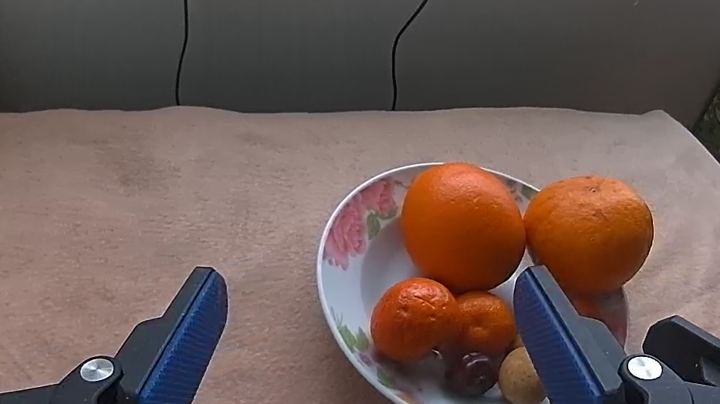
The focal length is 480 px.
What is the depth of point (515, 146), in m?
0.39
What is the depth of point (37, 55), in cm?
41.2
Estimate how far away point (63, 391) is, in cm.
6.2
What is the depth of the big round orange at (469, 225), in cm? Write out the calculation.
Real size ≈ 6.3 cm
Endpoints: (404, 244), (520, 211)
Apparent size = √((520 − 404)² + (244 − 211)²) = 121 px
Distance = focal length × real size / apparent size = 480 × 6.3 / 121 = 25.0 cm
